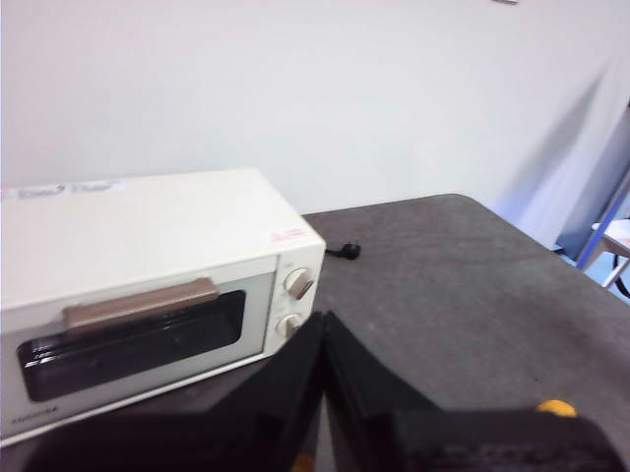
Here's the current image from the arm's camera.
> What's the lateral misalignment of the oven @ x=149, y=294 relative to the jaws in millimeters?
Left by 167mm
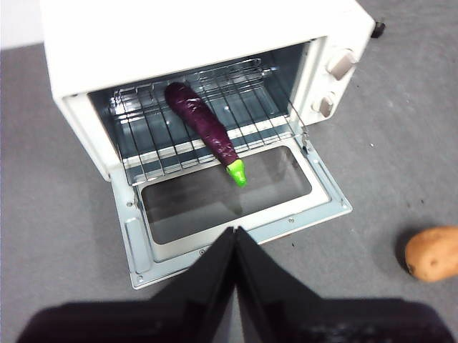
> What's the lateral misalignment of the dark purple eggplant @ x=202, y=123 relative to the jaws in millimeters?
Left by 41mm
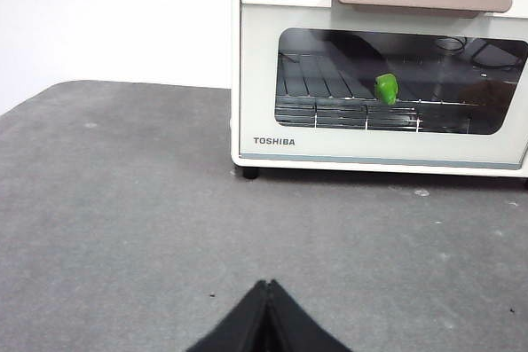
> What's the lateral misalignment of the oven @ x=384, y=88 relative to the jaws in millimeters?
Right by 109mm
